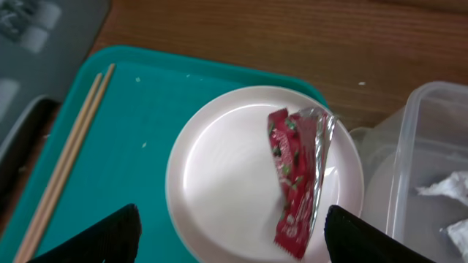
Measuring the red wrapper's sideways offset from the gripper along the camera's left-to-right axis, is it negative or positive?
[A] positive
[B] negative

A

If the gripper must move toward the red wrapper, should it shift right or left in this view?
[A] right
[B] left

A

